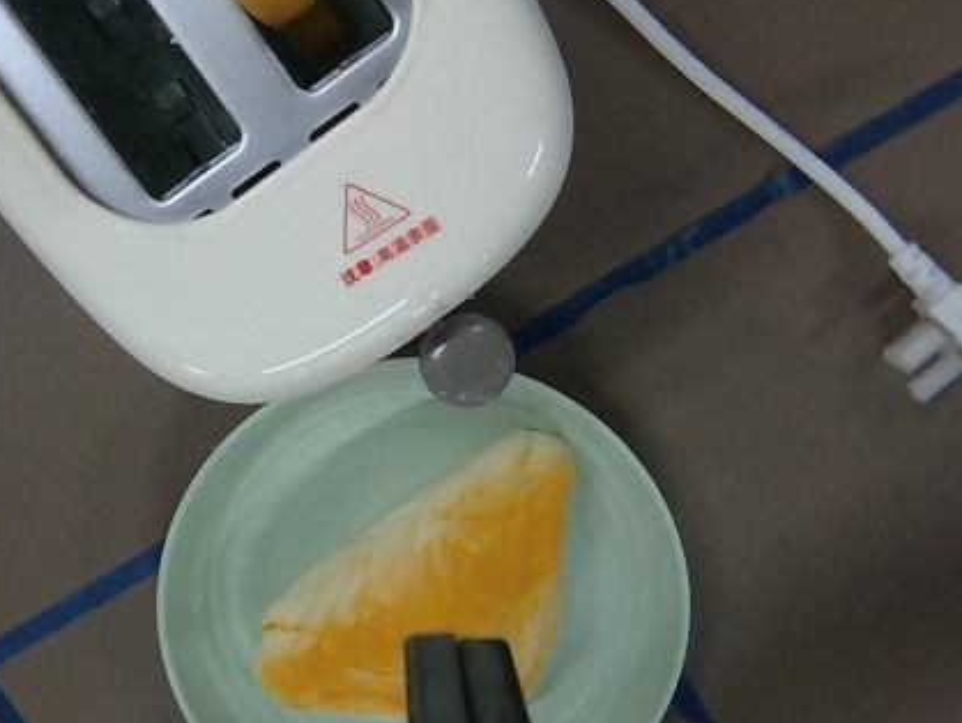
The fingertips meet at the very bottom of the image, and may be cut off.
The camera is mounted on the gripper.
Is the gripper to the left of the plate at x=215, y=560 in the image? No.
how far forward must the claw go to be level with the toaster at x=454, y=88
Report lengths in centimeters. 8.5
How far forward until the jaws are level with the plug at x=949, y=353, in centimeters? 23.0
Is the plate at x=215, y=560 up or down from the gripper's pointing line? down
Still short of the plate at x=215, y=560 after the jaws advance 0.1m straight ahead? Yes.
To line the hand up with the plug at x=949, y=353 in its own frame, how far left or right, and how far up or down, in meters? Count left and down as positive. -0.192, -0.023
